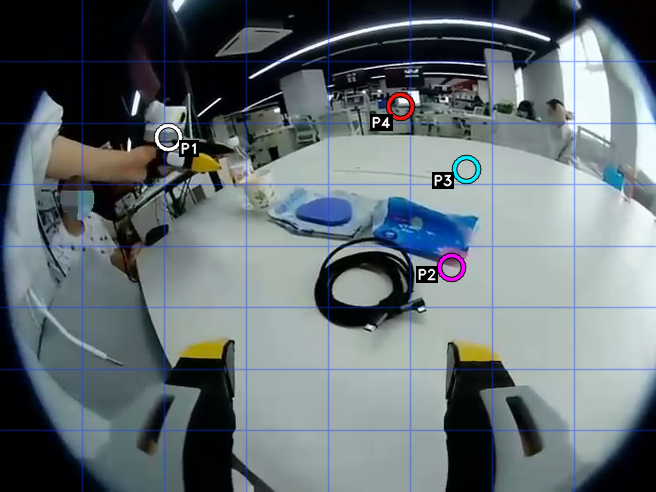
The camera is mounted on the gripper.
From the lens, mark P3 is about 469 mm away.
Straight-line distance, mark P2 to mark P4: 3456 mm.
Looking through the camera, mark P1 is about 249 mm away.
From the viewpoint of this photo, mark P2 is 228 mm away.
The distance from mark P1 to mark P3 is 671 mm.
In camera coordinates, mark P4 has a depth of 2716 mm.
